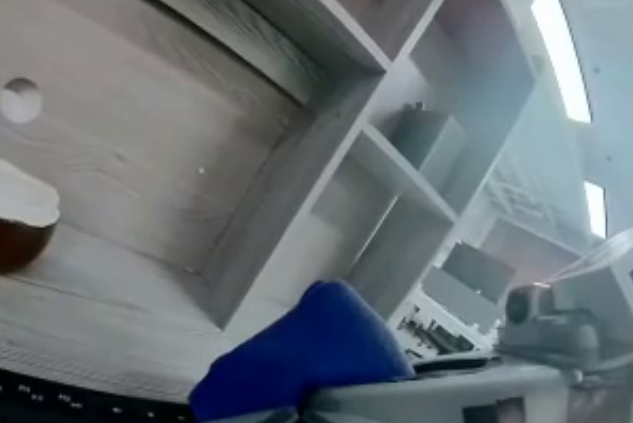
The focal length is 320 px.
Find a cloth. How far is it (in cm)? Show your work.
Location: (300, 341)
Endpoints: (209, 370), (386, 324)
Span in pixels = sqrt((386 - 209)**2 + (370 - 324)**2) = 183 px
Actual span ~ 8.8 cm
Depth = focal length * actual span / span in pixels = 320 * 8.8 / 183 = 15.4 cm
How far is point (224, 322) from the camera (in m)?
0.359
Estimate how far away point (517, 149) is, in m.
3.363
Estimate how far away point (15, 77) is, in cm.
25.3
